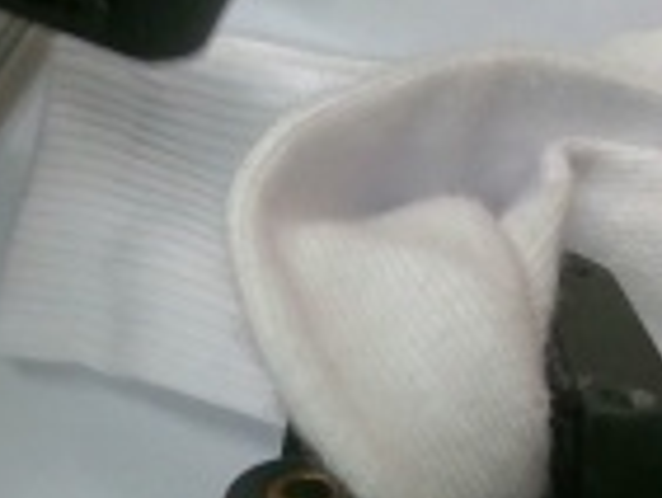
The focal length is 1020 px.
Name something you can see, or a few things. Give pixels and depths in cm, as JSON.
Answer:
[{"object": "white sock", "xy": [622, 246], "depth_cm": 10.3}]

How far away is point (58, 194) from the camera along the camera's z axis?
20.5cm

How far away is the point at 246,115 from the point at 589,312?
0.112 m

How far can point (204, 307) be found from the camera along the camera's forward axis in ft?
0.633

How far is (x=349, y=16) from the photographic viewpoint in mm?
218

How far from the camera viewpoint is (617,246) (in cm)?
10.3

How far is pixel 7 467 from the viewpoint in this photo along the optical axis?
8.39 inches

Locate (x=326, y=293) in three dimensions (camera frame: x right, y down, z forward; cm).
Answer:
(0.0, 0.4, 9.2)

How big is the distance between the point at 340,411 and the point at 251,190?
2.6cm

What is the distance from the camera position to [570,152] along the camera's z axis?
0.348ft

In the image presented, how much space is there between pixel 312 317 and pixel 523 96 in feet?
0.108

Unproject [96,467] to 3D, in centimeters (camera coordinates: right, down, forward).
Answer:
(-4.6, 4.3, 20.5)

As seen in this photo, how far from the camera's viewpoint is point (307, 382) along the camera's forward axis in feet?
0.277

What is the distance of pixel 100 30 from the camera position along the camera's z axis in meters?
0.158
